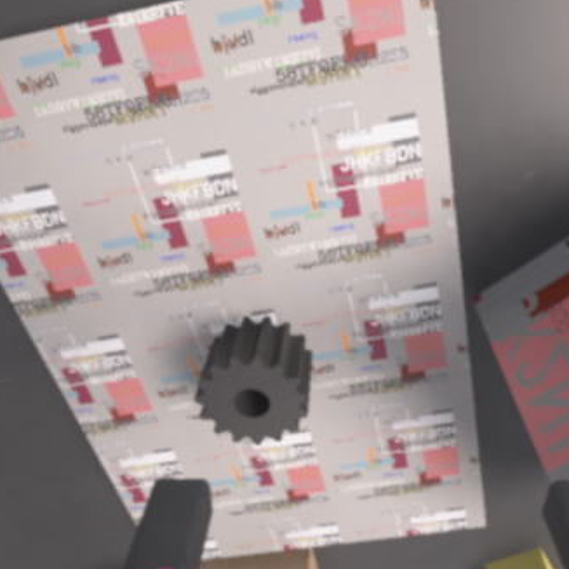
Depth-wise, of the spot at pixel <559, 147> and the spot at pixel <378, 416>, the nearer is the spot at pixel <559, 147>.
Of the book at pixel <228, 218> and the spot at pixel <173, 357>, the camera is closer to the book at pixel <228, 218>.
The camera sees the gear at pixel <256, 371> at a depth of 16 cm.
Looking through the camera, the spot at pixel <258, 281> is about 17 cm away.
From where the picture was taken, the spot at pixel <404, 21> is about 13 cm away.
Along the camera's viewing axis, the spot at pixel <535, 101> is 15 cm out.
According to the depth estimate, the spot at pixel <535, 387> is 13 cm from the camera.
